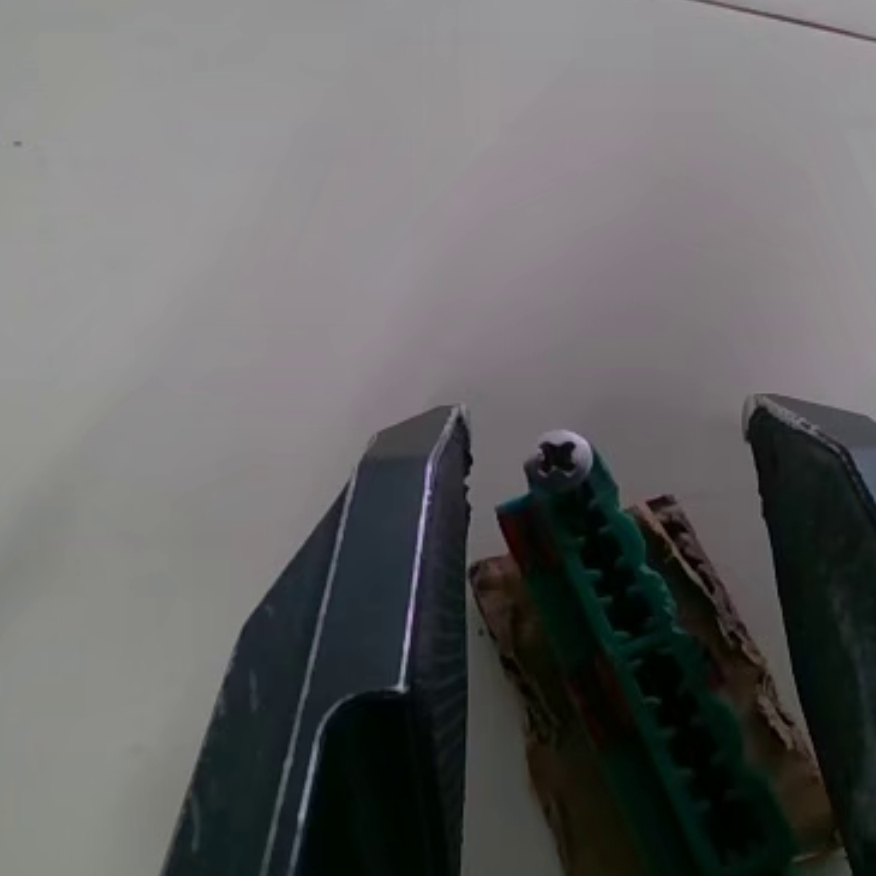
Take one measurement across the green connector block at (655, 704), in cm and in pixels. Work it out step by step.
Physical size ~ 1.2 cm
Edges: (592, 737), (707, 679)
Size in the image = sqrt((707 - 592)**2 + (737 - 679)**2) = 129 px
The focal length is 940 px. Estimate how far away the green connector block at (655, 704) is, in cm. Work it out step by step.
Distance = focal length * physical size / size in the image = 940 * 1.2 / 129 = 8.7 cm
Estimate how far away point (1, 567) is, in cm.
10.7
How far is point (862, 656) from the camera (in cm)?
7.0
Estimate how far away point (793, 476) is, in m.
0.088
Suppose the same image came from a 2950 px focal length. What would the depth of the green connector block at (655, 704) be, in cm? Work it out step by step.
Distance = focal length * physical size / size in the image = 2950 * 1.2 / 129 = 27.4 cm
